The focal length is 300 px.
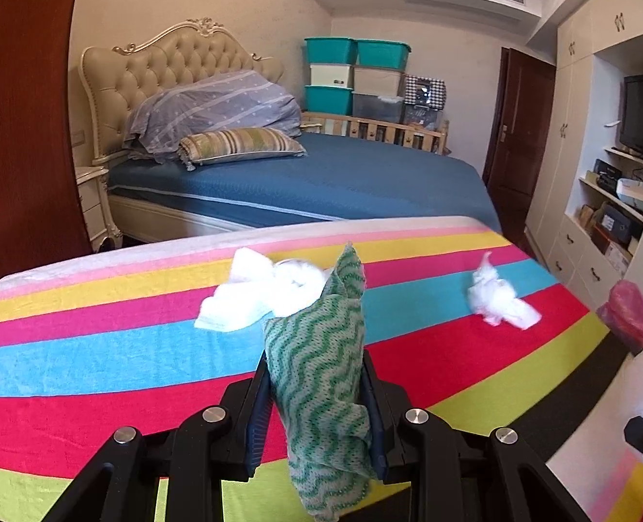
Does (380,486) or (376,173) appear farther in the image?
(376,173)

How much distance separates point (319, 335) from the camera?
97 millimetres

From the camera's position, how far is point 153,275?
270 mm

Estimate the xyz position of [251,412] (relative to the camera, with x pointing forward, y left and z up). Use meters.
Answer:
(0.073, 0.019, -0.042)

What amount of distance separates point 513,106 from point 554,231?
6.646 feet

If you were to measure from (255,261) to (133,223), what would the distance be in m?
1.50

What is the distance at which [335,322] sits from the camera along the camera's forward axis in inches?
3.94

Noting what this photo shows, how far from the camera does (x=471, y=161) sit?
11.388 ft

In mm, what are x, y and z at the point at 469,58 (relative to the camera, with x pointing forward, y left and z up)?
(2813, -1882, 2639)

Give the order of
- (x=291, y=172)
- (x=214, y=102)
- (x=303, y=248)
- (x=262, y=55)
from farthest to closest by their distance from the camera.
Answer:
(x=262, y=55) > (x=214, y=102) > (x=291, y=172) > (x=303, y=248)

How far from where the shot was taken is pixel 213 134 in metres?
1.19

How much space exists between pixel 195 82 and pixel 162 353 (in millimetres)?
2163

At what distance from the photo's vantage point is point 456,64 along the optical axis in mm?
2933

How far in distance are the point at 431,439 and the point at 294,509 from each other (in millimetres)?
105

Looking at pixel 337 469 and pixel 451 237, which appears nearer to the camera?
pixel 337 469

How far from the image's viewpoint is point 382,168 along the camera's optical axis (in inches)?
51.00

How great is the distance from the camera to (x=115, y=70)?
113.0 centimetres

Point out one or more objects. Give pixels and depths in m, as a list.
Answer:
- green cloth (318, 378): 0.088 m
